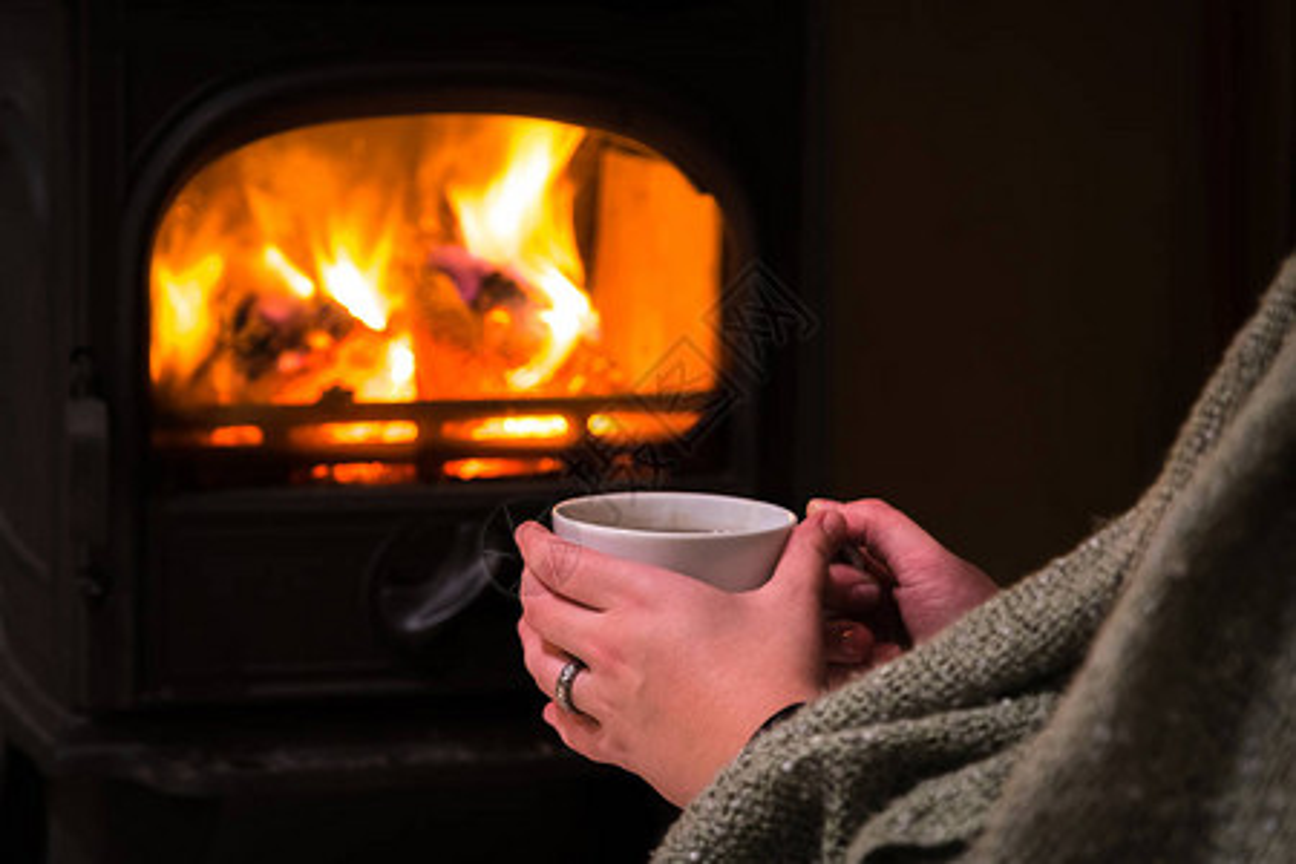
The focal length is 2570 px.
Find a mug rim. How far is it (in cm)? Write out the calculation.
Pixel: (678, 534)
Opposite edges: (554, 511), (796, 519)
Size in the image = sqrt((796 - 554)**2 + (519 - 511)**2) = 242 px
Real size ~ 10.1 cm
Depth = focal length * real size / size in the image = 2570 * 10.1 / 242 = 107.3 cm
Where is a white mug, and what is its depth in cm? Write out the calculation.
Pixel: (684, 534)
Opposite edges: (554, 516), (781, 545)
Size in the image = sqrt((781 - 554)**2 + (545 - 516)**2) = 229 px
Real size ~ 9.4 cm
Depth = focal length * real size / size in the image = 2570 * 9.4 / 229 = 105.5 cm
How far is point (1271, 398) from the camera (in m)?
0.798
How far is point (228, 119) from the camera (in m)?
1.568
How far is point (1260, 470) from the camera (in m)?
0.794
